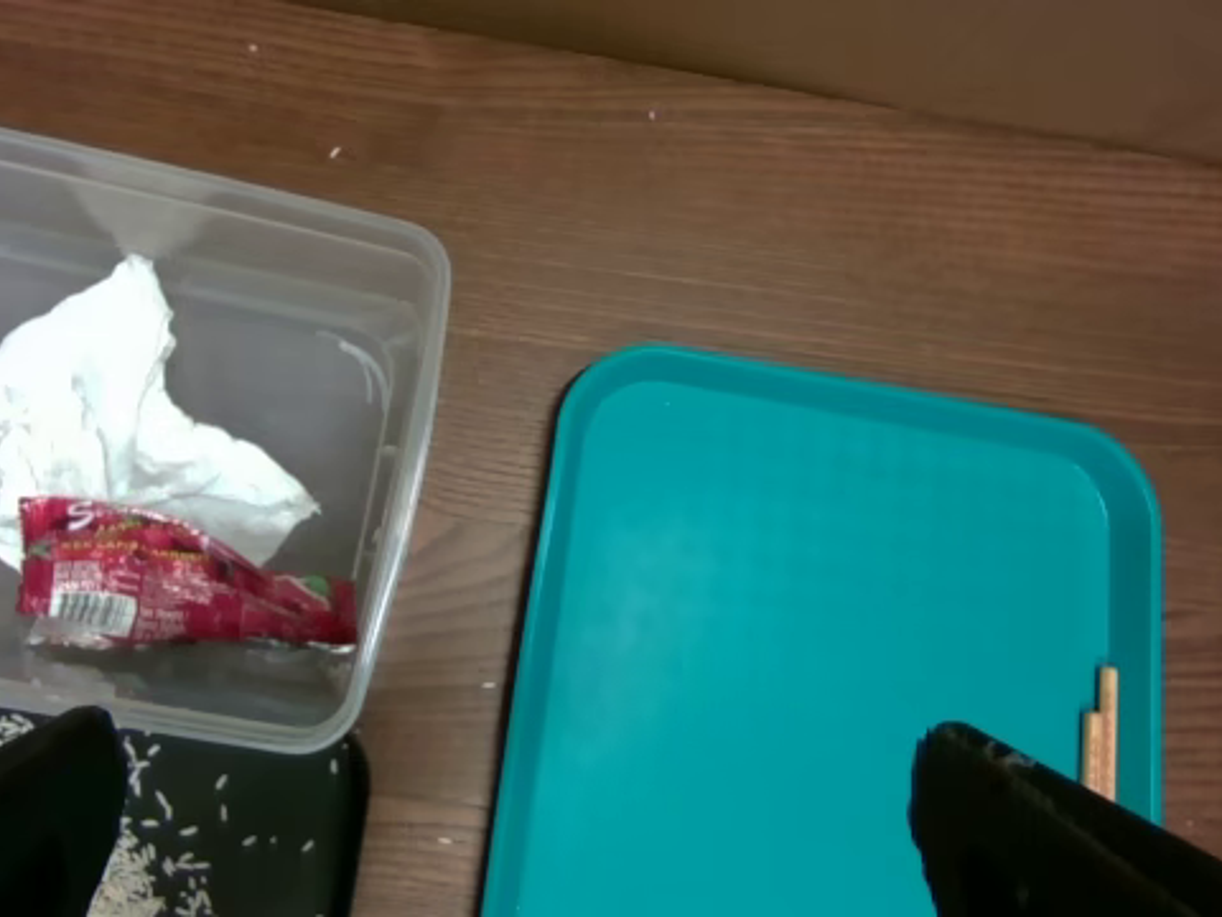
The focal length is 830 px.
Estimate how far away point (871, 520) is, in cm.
40.0
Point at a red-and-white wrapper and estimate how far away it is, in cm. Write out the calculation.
Position in the image: (131, 582)
Edge pixels: (22, 571), (337, 579)
Size in the image = √((337 − 22)² + (579 − 571)²) = 315 px
Physical size ≈ 12.2 cm
Distance from the camera = focal length × physical size / size in the image = 830 × 12.2 / 315 = 32.1 cm
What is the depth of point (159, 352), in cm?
34.1
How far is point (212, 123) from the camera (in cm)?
40.2
